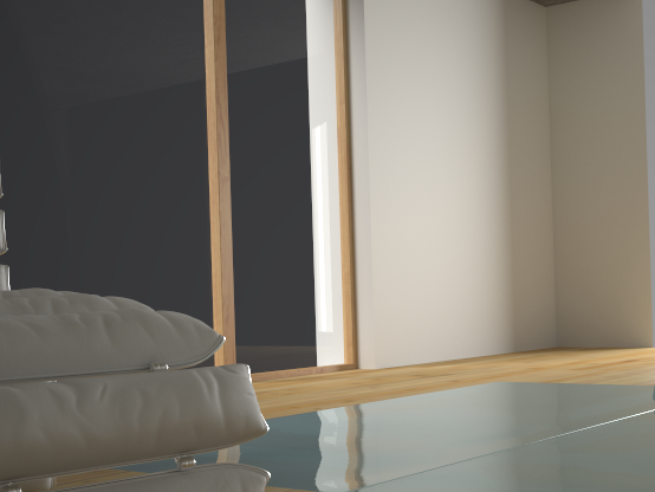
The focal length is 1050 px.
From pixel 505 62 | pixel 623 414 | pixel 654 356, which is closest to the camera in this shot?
pixel 623 414

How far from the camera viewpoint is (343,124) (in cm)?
594

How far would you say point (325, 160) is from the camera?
582 centimetres

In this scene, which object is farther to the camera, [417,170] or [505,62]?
[505,62]

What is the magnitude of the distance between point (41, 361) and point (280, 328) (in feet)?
12.9

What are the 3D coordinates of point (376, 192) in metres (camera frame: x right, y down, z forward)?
(0.28, -0.30, 5.90)

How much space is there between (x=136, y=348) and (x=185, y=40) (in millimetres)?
3621

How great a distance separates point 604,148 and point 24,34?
4.18m

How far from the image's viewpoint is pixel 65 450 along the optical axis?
145 centimetres

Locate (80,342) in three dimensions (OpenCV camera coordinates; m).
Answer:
(-0.37, 0.15, 1.61)

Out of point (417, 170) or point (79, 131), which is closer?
point (79, 131)

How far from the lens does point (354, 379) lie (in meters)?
5.17

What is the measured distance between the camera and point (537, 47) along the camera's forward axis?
7.39m

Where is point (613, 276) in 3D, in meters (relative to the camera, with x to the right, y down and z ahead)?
(1.98, 0.21, 7.12)

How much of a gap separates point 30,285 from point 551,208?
13.7 feet

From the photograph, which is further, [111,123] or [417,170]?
[417,170]

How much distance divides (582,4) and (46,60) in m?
4.18

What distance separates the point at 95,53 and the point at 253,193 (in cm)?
108

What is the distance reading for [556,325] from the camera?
7403 mm

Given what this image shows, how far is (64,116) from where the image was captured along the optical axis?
15.0 ft

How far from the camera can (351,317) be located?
19.3ft

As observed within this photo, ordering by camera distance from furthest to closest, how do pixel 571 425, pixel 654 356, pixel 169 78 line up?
1. pixel 654 356
2. pixel 169 78
3. pixel 571 425

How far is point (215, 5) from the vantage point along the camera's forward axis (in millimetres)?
5232
